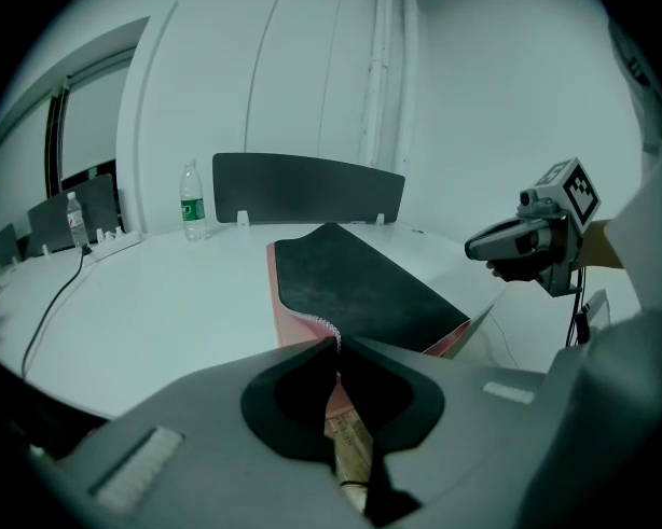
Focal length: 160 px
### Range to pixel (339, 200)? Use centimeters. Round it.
Close to 63 centimeters.

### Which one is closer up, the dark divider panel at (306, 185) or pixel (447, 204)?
The closer one is the dark divider panel at (306, 185).

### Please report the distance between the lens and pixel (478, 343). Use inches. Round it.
Looks like 24 inches.

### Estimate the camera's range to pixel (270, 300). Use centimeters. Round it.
It's roughly 23 centimeters from the lens.

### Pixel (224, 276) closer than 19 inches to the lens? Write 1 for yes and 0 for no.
1

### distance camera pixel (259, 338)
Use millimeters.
166 millimeters or so.

